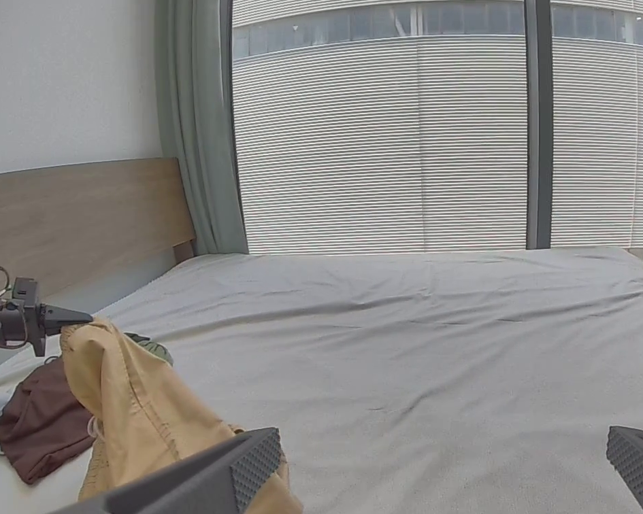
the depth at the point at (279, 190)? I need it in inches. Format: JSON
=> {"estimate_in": 67}
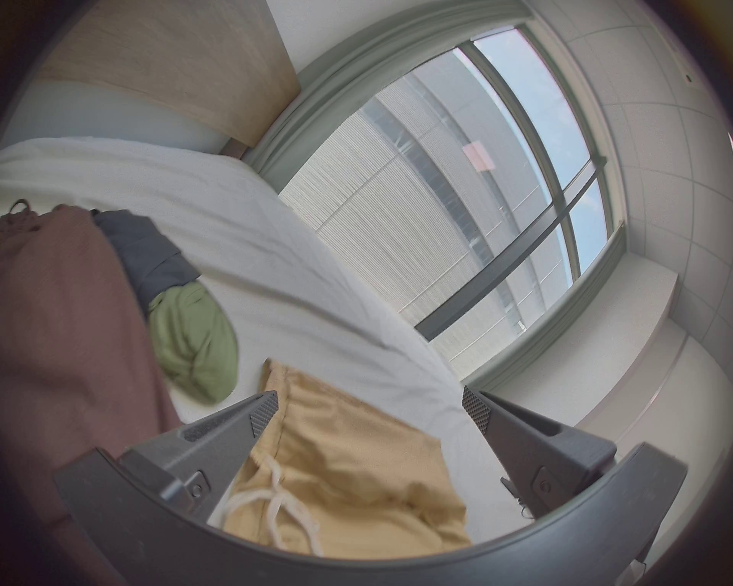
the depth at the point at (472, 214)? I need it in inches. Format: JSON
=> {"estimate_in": 46}
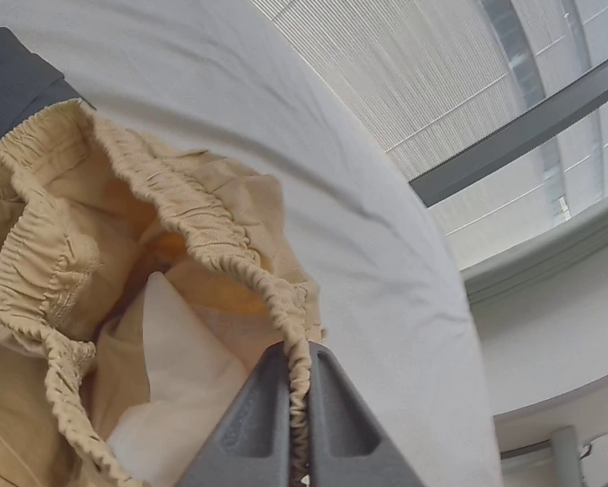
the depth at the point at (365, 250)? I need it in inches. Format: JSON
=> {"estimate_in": 22}
